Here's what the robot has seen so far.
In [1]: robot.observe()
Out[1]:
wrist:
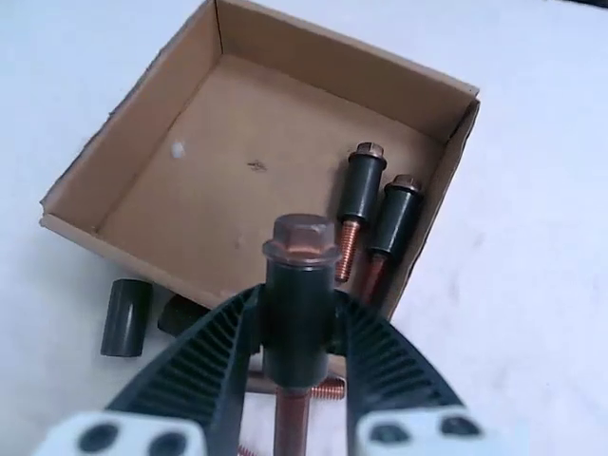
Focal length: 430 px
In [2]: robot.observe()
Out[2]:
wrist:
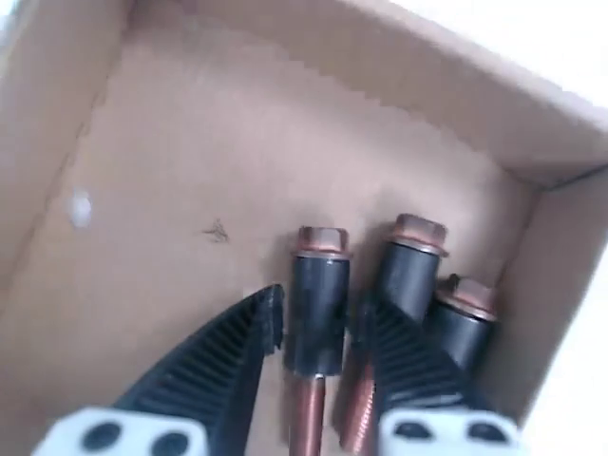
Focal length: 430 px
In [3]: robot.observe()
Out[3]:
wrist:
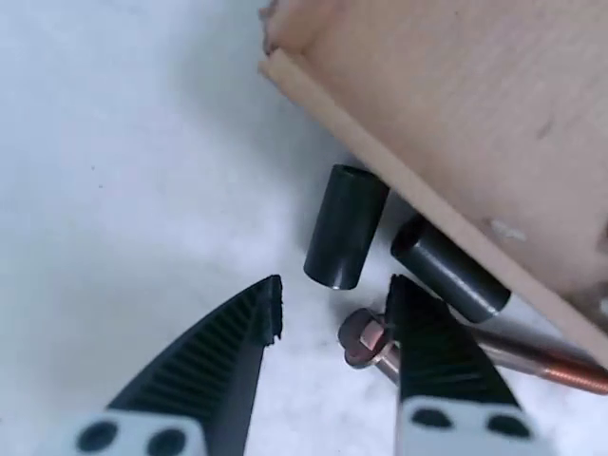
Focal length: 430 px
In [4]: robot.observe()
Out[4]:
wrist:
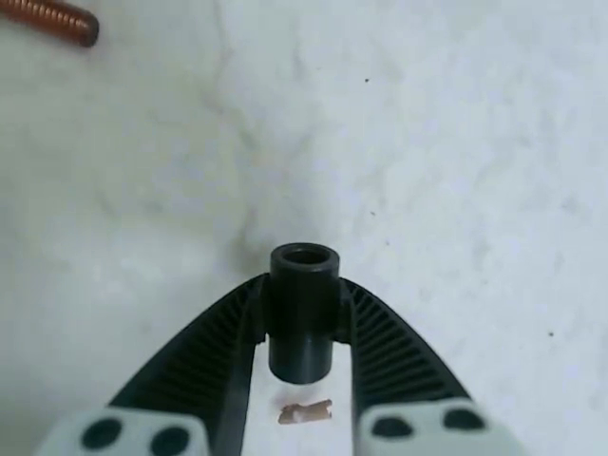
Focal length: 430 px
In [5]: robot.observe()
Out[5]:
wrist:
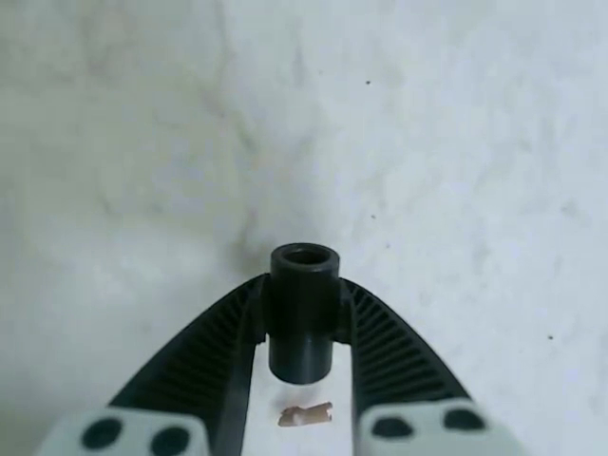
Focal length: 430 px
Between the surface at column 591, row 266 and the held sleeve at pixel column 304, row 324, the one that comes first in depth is the held sleeve at pixel column 304, row 324.
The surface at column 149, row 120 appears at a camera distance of 5.0 inches.
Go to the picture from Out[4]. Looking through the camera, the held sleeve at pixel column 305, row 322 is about 4.6 inches away.
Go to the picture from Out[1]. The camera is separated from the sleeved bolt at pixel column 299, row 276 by 4.6 inches.
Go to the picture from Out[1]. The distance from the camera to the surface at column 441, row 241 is 9.4 inches.
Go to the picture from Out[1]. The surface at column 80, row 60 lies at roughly 11.9 inches from the camera.
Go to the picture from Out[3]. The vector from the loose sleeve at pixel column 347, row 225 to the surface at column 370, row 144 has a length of 1.5 inches.
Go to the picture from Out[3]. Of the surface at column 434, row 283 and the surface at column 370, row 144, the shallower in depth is the surface at column 370, row 144.
